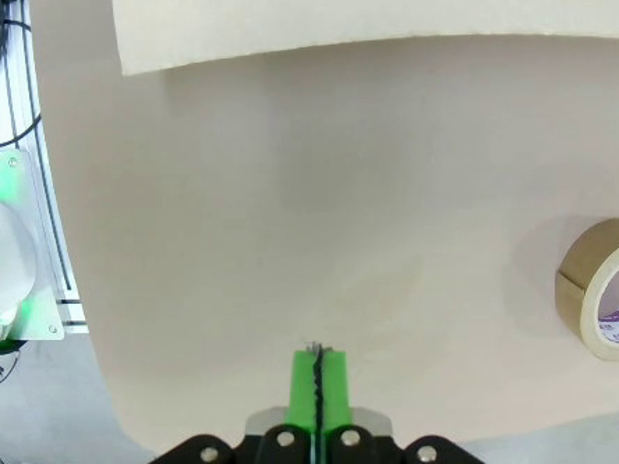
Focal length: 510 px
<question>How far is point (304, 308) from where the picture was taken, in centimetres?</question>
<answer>I'd estimate 39.1 cm.</answer>
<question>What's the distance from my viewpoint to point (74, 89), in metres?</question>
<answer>Point (74, 89) sits about 0.337 m away.</answer>
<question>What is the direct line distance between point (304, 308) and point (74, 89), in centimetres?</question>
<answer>It's about 24.8 cm.</answer>
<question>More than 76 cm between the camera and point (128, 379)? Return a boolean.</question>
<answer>false</answer>
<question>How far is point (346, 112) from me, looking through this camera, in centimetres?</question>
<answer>Somewhere near 34.6 cm.</answer>
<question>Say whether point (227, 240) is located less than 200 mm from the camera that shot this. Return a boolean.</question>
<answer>false</answer>
